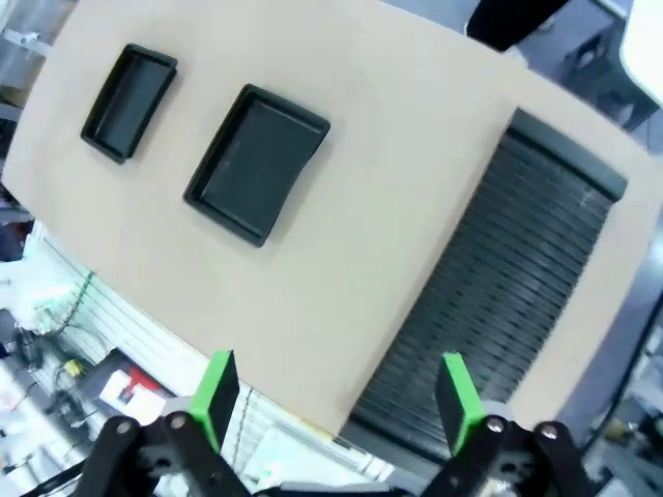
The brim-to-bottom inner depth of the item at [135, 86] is 2.5 centimetres.
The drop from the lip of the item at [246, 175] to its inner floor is 3.0 centimetres.
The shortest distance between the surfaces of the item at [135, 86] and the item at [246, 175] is 12.8 centimetres.
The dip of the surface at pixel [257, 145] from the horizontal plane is 1°.
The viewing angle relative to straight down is 11°.
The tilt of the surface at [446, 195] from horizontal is 0°.
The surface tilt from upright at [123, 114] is 89°.
